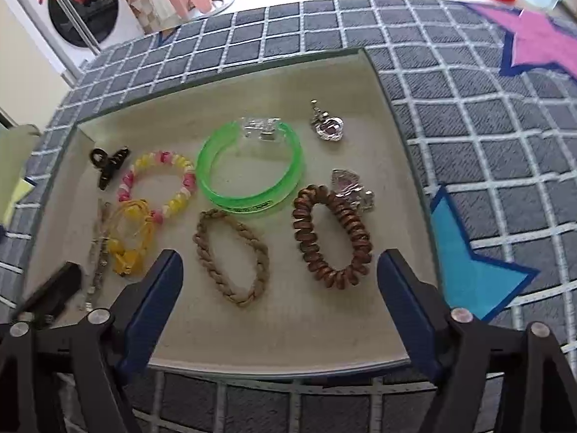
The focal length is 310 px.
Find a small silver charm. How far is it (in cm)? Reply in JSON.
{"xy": [346, 182], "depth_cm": 18.5}
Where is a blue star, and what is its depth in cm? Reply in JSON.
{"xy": [481, 285], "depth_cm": 13.7}
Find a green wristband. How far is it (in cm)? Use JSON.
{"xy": [268, 128], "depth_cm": 21.4}
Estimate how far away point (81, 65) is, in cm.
122.0
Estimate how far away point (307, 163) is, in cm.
20.5
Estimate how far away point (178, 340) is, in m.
0.16
